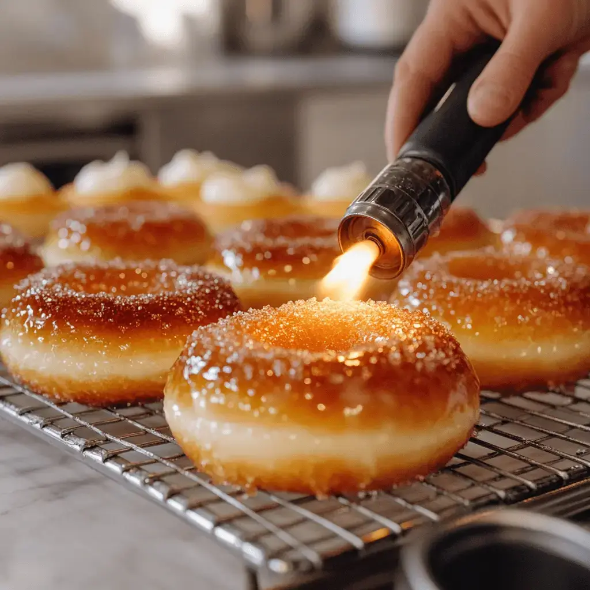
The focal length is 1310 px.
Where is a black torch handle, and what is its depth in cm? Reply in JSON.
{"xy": [457, 129], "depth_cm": 46.0}
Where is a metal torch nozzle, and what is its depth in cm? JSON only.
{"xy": [397, 214], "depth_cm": 42.2}
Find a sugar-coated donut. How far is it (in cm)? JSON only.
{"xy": [322, 398], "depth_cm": 38.7}
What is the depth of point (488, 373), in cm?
47.9
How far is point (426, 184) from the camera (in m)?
0.44
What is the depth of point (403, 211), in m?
0.42
